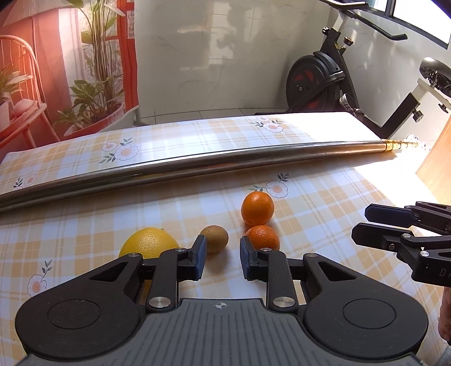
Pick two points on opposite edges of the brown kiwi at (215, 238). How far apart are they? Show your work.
Actual span ≈ 2.8 cm
Endpoints: (210, 225), (220, 251)
Span in the image = sqrt((220 - 210)^2 + (251 - 225)^2) = 28 px
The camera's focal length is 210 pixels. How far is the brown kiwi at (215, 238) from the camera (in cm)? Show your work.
Depth = focal length * actual span / span in the image = 210 * 2.8 / 28 = 21.0 cm
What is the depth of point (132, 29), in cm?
69.3
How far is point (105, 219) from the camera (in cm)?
21.7
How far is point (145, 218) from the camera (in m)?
0.23
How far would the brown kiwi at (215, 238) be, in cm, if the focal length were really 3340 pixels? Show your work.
Depth = focal length * actual span / span in the image = 3340 * 2.8 / 28 = 334.0 cm
